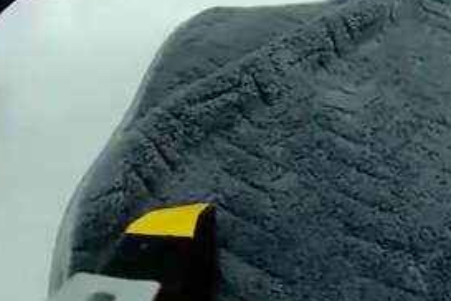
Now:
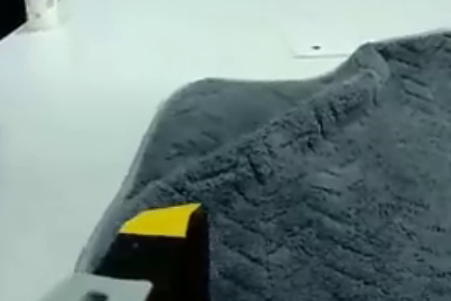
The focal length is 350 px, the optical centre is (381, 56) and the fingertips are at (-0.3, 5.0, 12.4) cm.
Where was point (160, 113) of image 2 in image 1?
[165, 45]
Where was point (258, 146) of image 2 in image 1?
[264, 64]
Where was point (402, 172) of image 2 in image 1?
[422, 90]
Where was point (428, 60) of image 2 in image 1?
out of view
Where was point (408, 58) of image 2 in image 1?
out of view
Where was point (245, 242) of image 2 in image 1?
[248, 168]
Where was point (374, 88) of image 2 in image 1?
[390, 4]
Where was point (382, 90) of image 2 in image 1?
[399, 6]
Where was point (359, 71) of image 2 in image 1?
out of view
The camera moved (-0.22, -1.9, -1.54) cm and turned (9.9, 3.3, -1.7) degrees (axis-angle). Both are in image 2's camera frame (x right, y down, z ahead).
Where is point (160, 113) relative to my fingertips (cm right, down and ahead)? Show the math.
Same point in image 1: (165, 45)
Lens distortion: too large to triangulate
Estimated depth ~ 22.0 cm
Right of the camera ~ -16.4 cm
Down from the camera ~ 4.3 cm
Offset = (right, down, depth) - fingertips = (-16.4, 4.3, 22.0) - (-0.3, 5.0, 12.4) = (-16.1, -0.7, 9.6) cm
Between the fingers? no
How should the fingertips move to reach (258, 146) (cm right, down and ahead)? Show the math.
Same point in image 1: (264, 64)
Lens distortion: too large to triangulate
Estimated depth ~ 19.1 cm
Right of the camera ~ -7.2 cm
Down from the camera ~ 5.3 cm
Offset = (right, down, depth) - fingertips = (-7.2, 5.3, 19.1) - (-0.3, 5.0, 12.4) = (-6.9, 0.3, 6.7) cm
Between the fingers? no
